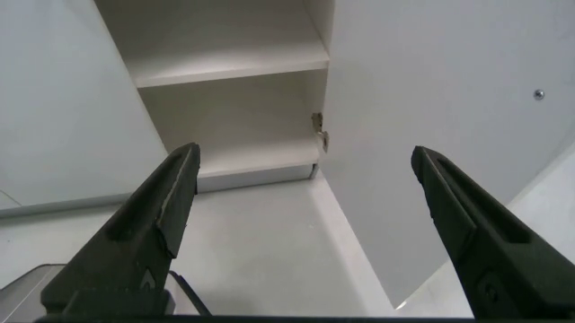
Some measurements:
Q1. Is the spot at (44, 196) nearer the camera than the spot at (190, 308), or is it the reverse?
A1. the spot at (190, 308)

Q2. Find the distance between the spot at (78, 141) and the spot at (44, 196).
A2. 10.1 in

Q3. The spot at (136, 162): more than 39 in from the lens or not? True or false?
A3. false

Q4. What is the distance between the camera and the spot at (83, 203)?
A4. 33.1 in

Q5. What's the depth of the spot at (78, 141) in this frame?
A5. 24.3 in

